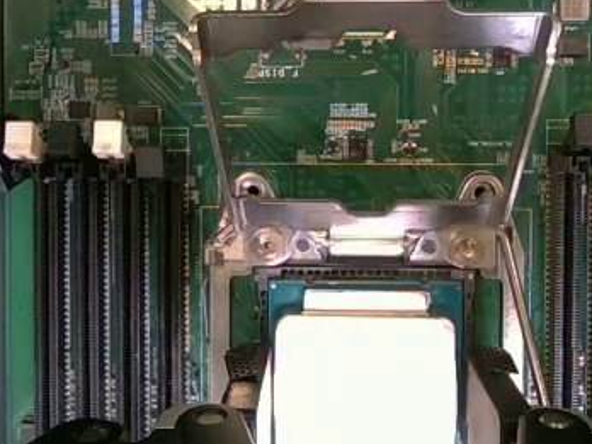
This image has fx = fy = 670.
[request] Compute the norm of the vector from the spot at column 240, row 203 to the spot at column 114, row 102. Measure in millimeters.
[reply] ~42 mm
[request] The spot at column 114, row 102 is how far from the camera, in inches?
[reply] ~6.5 in
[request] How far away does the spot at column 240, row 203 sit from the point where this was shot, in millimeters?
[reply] ~159 mm
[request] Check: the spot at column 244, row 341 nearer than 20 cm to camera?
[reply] Yes
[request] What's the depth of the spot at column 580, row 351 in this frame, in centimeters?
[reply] ~16.1 cm
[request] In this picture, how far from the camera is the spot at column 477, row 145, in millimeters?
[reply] ~160 mm
